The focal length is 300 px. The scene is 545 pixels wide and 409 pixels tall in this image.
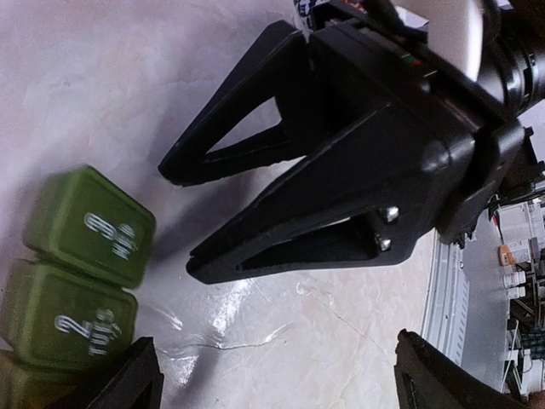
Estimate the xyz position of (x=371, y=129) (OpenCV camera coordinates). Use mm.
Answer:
(24, -18, 68)

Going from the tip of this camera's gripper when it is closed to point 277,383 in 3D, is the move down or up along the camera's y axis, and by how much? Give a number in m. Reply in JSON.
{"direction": "down", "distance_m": 0.039}

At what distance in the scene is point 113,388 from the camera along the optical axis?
6.3 centimetres

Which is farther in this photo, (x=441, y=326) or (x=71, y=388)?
(x=441, y=326)

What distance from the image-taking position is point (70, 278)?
2.74 inches

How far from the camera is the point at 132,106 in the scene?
0.410 ft

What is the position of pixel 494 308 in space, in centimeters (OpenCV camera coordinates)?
(43.7, 20.6, 46.0)

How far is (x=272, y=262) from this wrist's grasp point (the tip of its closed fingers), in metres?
0.032

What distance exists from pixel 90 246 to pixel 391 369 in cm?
22.1

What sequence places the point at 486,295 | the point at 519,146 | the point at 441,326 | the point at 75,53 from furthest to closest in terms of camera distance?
1. the point at 486,295
2. the point at 441,326
3. the point at 75,53
4. the point at 519,146

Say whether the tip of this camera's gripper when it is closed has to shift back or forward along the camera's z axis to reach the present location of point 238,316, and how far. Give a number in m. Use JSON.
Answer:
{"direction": "forward", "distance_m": 0.038}

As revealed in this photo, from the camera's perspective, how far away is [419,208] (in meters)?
0.073

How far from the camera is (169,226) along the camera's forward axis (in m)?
0.124

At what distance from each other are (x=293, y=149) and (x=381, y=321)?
0.485 feet

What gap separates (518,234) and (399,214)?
799 millimetres

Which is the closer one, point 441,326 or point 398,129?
point 398,129

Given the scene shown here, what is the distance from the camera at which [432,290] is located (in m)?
0.272

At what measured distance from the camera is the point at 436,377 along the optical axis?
0.064 meters

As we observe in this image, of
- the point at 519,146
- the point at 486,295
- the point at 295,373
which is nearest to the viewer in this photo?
the point at 519,146

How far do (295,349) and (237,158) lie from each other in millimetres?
102

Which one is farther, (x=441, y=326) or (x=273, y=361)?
(x=441, y=326)

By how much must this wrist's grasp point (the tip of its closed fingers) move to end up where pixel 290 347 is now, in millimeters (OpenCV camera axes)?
(8, 24, 52)

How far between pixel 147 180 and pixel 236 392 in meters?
0.104

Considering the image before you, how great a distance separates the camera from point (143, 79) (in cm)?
13.2

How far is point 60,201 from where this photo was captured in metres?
0.070

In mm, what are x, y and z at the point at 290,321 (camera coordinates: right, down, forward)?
(9, 62, 151)
